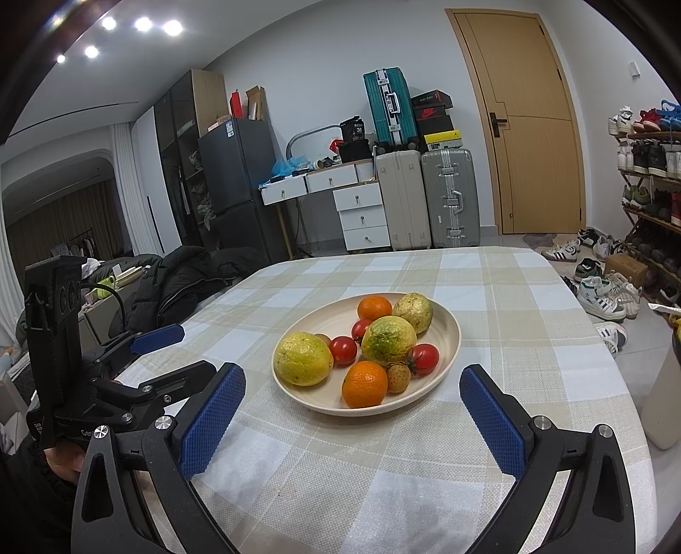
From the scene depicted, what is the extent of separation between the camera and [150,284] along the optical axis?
68.7 cm

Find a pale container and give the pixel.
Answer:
(664, 401)

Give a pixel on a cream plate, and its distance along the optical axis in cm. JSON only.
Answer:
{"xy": [447, 341], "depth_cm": 25.4}

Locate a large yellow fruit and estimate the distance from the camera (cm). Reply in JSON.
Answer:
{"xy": [303, 359], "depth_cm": 22.4}

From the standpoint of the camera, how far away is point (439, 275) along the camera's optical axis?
425 mm

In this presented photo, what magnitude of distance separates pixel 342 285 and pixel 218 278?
642 millimetres

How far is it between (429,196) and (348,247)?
0.84 m

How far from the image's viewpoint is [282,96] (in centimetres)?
241.1

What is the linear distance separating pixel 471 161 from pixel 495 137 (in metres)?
1.11

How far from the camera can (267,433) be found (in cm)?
19.8

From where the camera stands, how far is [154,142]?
234.3cm

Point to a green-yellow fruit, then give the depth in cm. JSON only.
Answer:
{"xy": [388, 339], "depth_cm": 22.5}

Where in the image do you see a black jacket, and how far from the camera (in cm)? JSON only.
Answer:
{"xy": [183, 277], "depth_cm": 76.9}

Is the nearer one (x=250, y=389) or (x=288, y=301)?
(x=250, y=389)

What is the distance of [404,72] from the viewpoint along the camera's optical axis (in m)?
2.12

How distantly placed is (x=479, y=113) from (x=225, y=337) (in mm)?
3183

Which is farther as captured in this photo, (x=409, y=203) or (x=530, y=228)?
(x=530, y=228)

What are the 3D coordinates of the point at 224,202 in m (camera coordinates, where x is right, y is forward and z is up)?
(-1.449, 2.580, 1.035)

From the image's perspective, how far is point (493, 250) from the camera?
48.3 cm

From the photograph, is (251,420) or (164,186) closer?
(251,420)

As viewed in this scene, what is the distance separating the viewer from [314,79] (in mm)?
2230

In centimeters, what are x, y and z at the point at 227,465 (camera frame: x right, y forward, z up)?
(-10.4, 16.5, -14.3)
